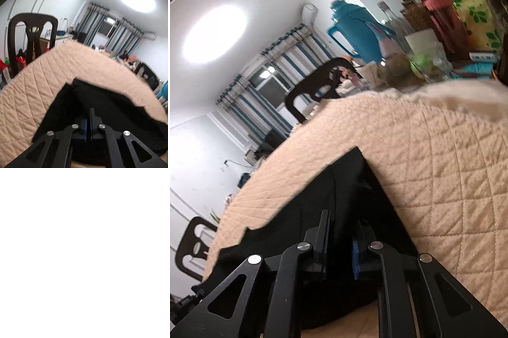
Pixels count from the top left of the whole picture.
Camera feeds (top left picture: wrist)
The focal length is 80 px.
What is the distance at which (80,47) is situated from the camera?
523 mm

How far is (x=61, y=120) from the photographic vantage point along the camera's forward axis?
127 mm

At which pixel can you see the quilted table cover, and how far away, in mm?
(24,104), 119 mm

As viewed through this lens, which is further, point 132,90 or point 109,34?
point 109,34

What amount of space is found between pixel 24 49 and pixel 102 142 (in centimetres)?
176.9

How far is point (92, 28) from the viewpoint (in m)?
3.459

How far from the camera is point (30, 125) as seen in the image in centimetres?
9.8

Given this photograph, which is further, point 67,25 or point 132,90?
point 67,25

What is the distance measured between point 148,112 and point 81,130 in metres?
0.403

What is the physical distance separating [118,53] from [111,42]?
2.385 ft

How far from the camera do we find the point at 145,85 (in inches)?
25.85

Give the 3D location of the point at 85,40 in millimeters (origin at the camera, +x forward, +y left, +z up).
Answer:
(3884, -75, 2353)

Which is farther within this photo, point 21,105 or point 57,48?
point 57,48

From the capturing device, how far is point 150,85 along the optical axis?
0.768m

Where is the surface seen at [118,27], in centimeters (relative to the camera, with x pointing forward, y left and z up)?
(317.7, -179.8, 304.9)

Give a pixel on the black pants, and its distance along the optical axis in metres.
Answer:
(102, 104), 0.198 metres

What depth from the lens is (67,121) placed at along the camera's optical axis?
128 mm

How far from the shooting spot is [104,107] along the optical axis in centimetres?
19.2

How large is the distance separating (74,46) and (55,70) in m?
0.330
